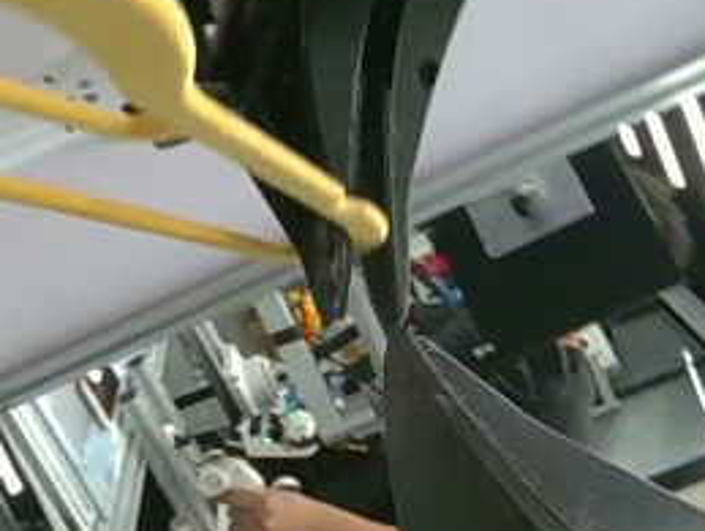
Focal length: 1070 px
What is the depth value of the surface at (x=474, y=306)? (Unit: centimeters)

115

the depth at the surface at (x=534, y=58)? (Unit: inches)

38

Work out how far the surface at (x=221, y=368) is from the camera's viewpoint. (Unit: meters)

2.04

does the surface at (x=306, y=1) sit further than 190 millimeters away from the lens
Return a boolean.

True

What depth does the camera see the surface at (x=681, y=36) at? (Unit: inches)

38

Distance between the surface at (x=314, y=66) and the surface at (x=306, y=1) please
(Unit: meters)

0.02

